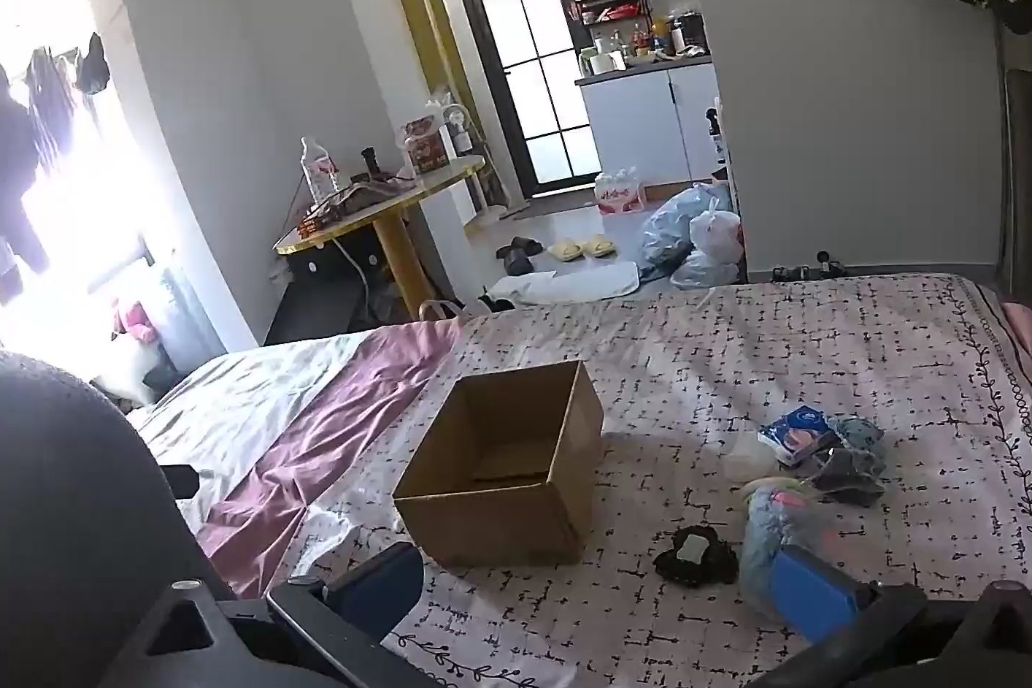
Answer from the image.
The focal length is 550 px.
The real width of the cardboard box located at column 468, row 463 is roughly 19 centimetres.
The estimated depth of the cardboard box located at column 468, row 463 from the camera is 61 centimetres.
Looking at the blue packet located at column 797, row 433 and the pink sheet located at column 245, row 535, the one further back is the pink sheet.
